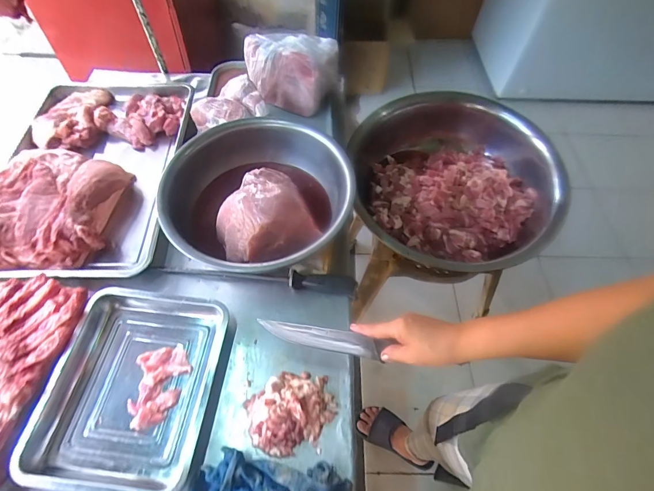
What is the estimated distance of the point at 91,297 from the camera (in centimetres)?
65.1

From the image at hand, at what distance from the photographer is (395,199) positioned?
3.463ft

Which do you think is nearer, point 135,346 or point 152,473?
point 152,473

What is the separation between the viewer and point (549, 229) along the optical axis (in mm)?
928

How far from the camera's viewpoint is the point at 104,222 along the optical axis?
0.788 metres

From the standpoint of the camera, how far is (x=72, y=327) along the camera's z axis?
0.622m

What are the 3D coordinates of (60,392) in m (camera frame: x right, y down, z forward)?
(-0.446, 0.246, 0.597)

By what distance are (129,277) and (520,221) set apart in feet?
3.330

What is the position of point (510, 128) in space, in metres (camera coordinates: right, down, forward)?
(0.622, -0.396, 1.206)

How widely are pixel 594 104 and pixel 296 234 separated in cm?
235.4

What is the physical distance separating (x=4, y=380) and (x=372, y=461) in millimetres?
985

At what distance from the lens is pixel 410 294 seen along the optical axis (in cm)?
135.9

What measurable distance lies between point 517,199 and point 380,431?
32.76 inches

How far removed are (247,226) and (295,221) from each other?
3.54 inches

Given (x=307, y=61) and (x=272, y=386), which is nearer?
(x=272, y=386)

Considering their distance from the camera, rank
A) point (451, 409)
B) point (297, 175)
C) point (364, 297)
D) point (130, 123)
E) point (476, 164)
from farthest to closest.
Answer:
point (364, 297)
point (476, 164)
point (130, 123)
point (297, 175)
point (451, 409)

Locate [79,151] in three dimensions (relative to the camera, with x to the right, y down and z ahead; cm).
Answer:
(-61.8, -23.5, 89.0)

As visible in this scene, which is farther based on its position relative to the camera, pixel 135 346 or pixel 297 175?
pixel 297 175

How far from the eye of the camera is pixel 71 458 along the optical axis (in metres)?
0.552

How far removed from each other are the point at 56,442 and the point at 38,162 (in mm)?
580

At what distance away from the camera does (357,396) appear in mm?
1196

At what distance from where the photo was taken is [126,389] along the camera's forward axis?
61.8 centimetres

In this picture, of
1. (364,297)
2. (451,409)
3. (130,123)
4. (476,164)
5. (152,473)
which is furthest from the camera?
(364,297)
